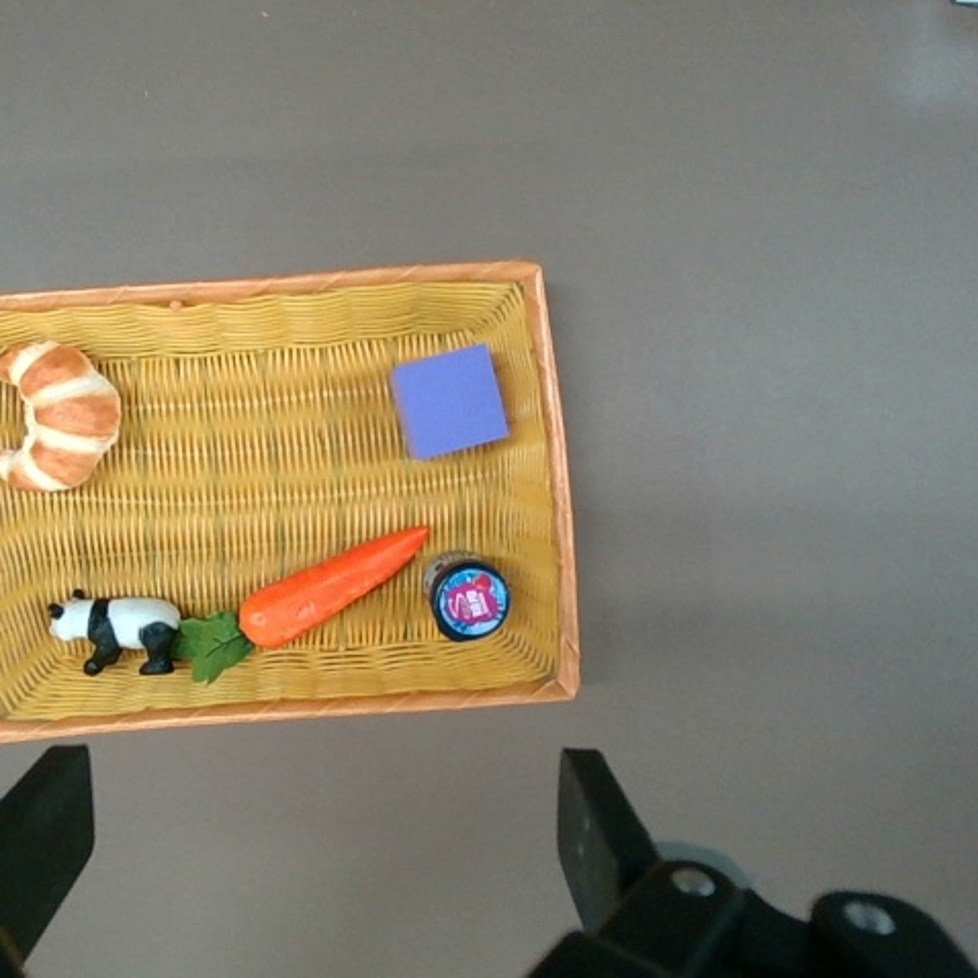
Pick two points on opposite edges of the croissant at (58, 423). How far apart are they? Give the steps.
Real size ~ 9.7 cm
Endpoints: (57, 342), (60, 489)
Size in the image = sqrt((60 - 57)**2 + (489 - 342)**2) = 147 px
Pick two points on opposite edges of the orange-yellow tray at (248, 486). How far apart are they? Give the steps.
Real size ~ 27.8 cm
Endpoints: (233, 284), (266, 718)
Size in the image = sqrt((266 - 233)**2 + (718 - 284)**2) = 435 px
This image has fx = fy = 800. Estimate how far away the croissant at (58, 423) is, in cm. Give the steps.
Depth = focal length * real size / size in the image = 800 * 9.7 / 147 = 52.8 cm
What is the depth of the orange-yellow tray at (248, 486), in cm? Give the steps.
Depth = focal length * real size / size in the image = 800 * 27.8 / 435 = 51.1 cm
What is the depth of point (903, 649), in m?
0.586
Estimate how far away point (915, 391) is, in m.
0.574
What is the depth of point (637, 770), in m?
0.586
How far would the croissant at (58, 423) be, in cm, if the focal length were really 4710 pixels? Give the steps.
Depth = focal length * real size / size in the image = 4710 * 9.7 / 147 = 310.8 cm
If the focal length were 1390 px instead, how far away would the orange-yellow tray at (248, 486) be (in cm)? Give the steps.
Depth = focal length * real size / size in the image = 1390 * 27.8 / 435 = 88.8 cm
